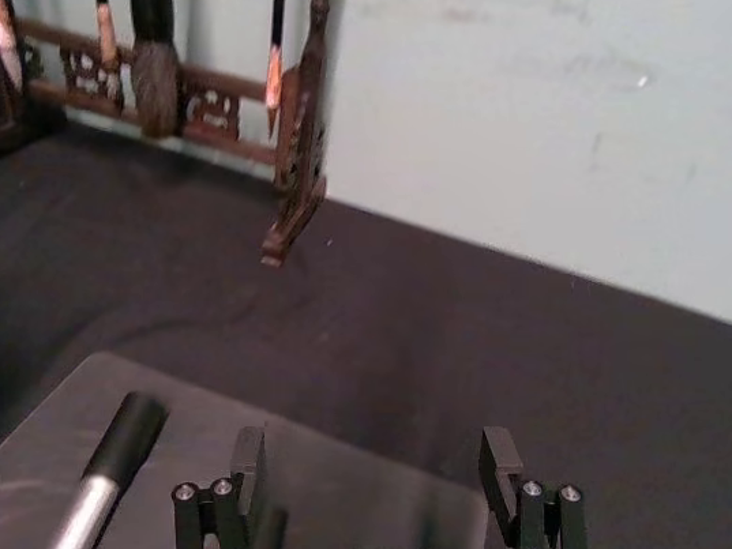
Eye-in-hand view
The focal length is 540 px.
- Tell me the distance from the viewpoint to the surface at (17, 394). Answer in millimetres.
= 270
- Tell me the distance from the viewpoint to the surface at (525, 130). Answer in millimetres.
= 369
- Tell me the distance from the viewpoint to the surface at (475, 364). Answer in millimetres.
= 337
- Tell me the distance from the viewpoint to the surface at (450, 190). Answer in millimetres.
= 413
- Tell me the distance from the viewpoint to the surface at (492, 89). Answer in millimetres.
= 360
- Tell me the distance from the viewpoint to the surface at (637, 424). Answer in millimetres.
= 322
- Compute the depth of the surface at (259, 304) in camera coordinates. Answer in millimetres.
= 346
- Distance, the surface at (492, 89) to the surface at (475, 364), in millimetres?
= 182
